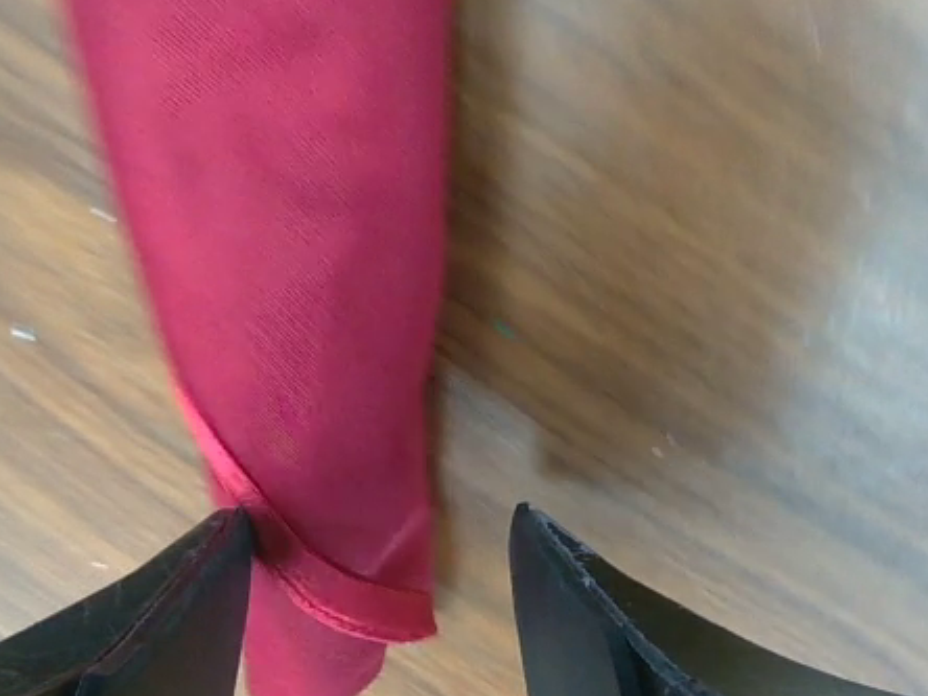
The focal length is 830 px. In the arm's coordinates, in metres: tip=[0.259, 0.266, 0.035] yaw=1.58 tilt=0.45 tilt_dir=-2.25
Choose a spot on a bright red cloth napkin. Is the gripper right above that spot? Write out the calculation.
Bright red cloth napkin: pixel (264, 49)
Spot straight below the gripper: (380, 519)
Error right in the picture ≈ -0.015 m
Error up in the picture ≈ 0.079 m
Picture right, in the arm's axes = (cos(yaw), sin(yaw)) = (cos(1.58), sin(1.58)) = (-0.009, 1.000)
Picture up, in the arm's axes = (-sin(yaw), cos(yaw)) = (-1.000, -0.009)
Move = error right × picture right + error up × picture up = -0.015 × (-0.009, 1.000) + 0.079 × (-1.000, -0.009) = (-0.079, -0.016) m
Target = tip + move = (0.259, 0.266) + (-0.079, -0.016) = (0.180, 0.250) m
Length of the move = √((-0.079)² + (-0.016)²) = 0.081 m
Lined up (within 0.02 m)? 0.081 ≥ 0.02, so no
